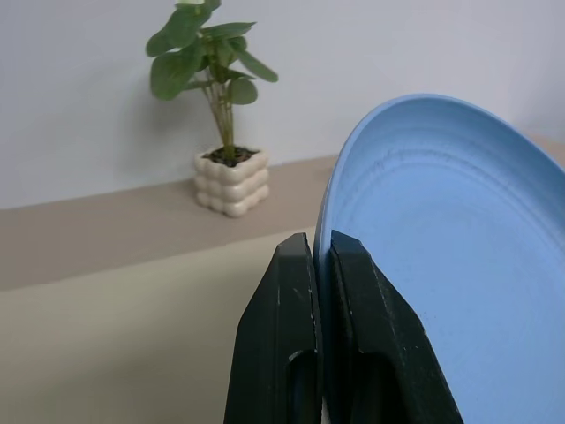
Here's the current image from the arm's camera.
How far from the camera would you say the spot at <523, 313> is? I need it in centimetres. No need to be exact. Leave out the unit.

15

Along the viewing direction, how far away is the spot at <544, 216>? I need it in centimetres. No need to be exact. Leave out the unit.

18

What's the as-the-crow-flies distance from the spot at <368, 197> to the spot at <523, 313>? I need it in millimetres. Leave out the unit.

89

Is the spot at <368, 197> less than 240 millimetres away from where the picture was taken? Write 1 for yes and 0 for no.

1

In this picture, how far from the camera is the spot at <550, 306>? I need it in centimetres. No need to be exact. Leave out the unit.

16

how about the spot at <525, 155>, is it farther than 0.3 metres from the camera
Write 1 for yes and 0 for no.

0

